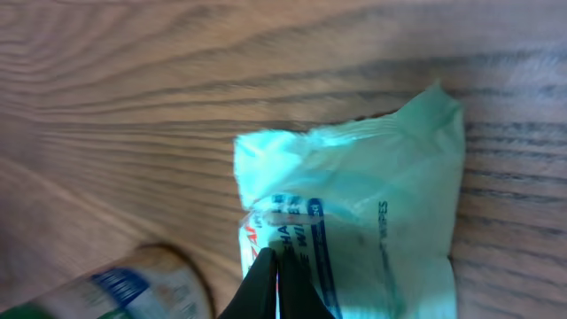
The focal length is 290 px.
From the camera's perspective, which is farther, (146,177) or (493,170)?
(146,177)

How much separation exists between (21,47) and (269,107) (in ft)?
0.705

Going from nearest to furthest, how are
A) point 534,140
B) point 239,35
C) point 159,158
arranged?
point 534,140 → point 239,35 → point 159,158

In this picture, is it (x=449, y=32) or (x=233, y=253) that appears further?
(x=233, y=253)

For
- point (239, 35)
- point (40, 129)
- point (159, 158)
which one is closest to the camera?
point (239, 35)

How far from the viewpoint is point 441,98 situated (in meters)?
0.093

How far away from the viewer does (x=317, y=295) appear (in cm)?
6.3

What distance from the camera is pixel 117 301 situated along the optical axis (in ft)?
0.391

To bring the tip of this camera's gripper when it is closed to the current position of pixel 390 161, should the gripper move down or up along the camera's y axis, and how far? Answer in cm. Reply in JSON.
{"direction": "up", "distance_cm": 3.4}

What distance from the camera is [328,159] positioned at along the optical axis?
4.18 inches

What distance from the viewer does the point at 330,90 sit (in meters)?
0.110

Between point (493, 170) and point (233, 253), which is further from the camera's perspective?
point (233, 253)

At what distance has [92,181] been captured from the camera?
0.623 ft

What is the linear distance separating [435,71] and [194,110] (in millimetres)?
106

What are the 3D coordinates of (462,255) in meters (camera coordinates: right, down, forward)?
(0.061, 0.033, 0.097)

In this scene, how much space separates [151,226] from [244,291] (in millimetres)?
123

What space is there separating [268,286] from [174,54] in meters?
0.123

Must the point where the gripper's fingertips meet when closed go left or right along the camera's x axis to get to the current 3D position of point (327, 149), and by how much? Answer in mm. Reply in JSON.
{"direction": "right", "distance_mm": 18}

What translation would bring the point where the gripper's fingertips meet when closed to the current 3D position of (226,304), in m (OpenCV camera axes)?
(-0.028, 0.041, 0.054)

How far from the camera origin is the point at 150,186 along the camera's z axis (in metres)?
0.164

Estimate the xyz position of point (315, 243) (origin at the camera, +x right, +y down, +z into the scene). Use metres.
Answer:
(0.011, 0.027, 0.092)

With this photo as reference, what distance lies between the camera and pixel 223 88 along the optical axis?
0.435ft

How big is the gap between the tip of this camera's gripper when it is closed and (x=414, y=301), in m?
0.046

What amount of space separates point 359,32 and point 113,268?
6.02 inches

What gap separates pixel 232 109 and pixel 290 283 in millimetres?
86

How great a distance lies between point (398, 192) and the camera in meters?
0.093

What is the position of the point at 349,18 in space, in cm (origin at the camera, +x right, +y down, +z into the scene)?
(2.5, -5.1, 10.4)
